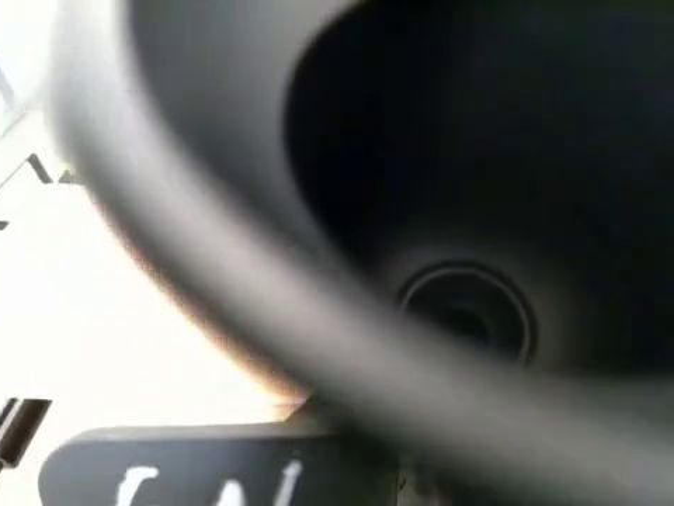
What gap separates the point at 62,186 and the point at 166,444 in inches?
17.94

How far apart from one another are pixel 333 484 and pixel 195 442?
1.1cm

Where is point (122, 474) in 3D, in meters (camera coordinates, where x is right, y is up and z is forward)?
(-0.017, -0.018, 0.037)

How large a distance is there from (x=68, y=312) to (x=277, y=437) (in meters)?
0.346

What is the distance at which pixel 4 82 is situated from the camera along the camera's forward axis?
7.904 feet

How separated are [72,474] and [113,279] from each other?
1.125 ft

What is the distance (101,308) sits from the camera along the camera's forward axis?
1.085ft

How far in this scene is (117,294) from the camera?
1.114 feet

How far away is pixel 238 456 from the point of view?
0.118 ft

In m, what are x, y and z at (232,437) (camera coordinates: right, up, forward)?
(-0.008, -0.015, 0.036)

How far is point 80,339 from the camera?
12.38 inches

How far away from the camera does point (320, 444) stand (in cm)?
3.6

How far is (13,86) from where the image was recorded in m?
2.488

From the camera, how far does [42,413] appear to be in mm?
423

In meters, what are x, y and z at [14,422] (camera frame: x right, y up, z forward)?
(-0.275, -0.145, 0.401)

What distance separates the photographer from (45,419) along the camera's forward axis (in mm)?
420
